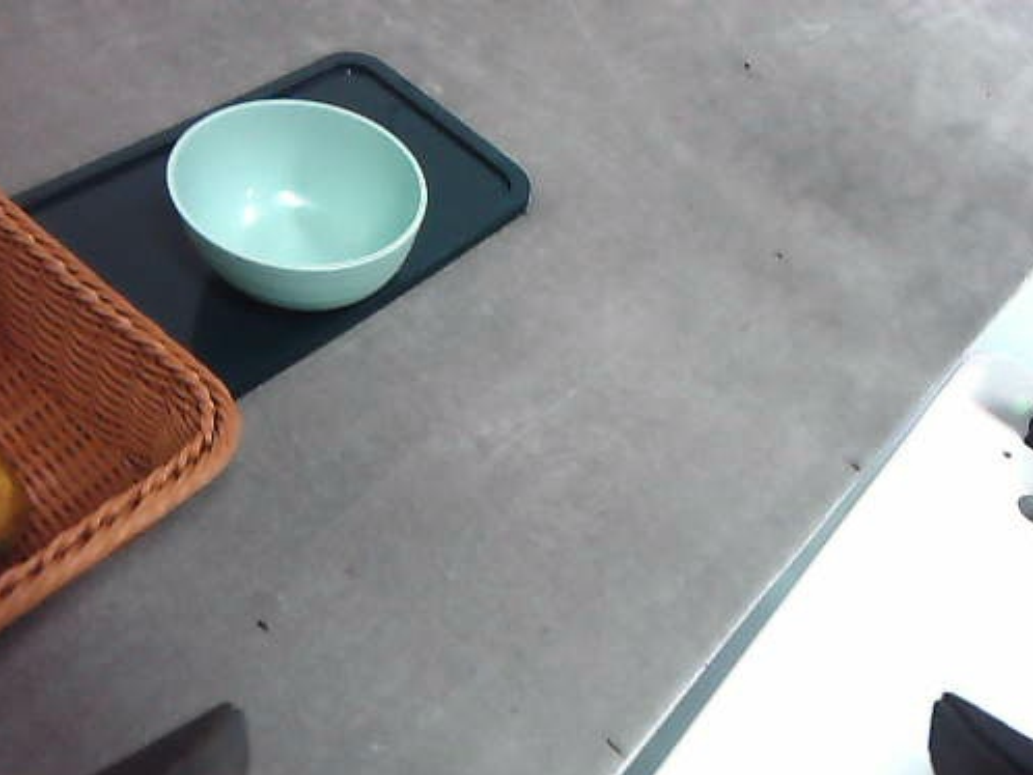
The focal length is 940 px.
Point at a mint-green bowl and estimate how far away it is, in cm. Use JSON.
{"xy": [297, 195], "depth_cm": 52.3}
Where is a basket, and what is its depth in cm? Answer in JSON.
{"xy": [108, 419], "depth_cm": 41.2}
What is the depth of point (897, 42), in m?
0.78
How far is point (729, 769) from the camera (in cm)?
41.2
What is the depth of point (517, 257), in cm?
55.2
